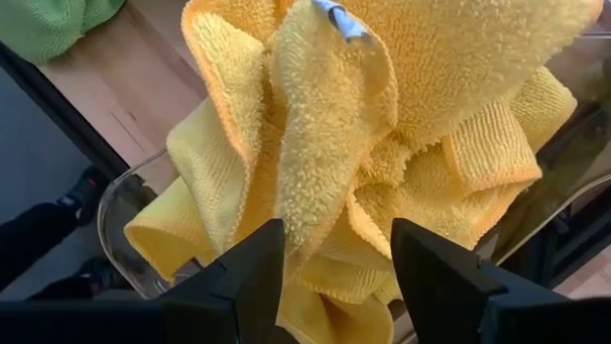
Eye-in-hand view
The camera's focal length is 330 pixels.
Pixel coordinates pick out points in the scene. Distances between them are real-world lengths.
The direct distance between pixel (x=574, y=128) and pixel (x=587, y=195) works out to fifty millimetres.
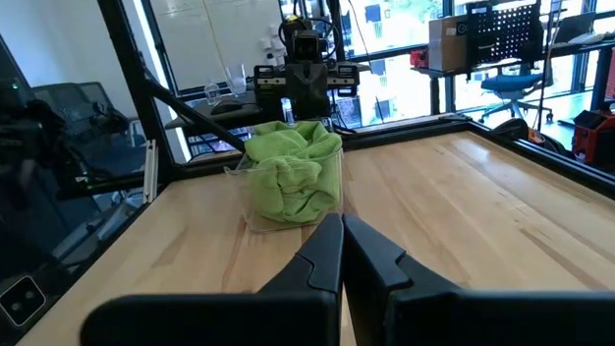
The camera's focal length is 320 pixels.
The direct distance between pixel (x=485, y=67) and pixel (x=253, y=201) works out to two thousand four hundred seven millimetres.
